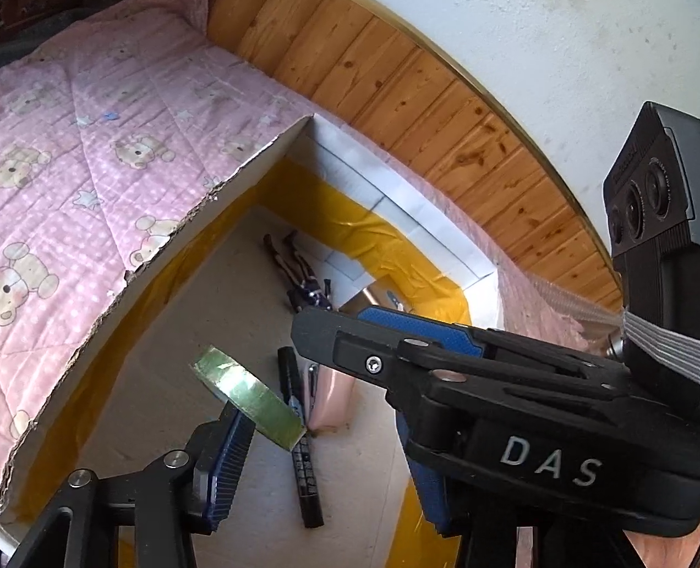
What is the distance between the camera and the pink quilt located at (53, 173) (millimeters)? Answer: 198
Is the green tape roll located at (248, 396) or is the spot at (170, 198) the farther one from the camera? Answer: spot at (170, 198)
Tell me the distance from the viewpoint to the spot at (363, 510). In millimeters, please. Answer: 221
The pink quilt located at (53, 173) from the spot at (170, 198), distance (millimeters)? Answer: 120
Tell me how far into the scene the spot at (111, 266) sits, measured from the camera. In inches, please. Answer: 8.0
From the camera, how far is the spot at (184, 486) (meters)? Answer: 0.063
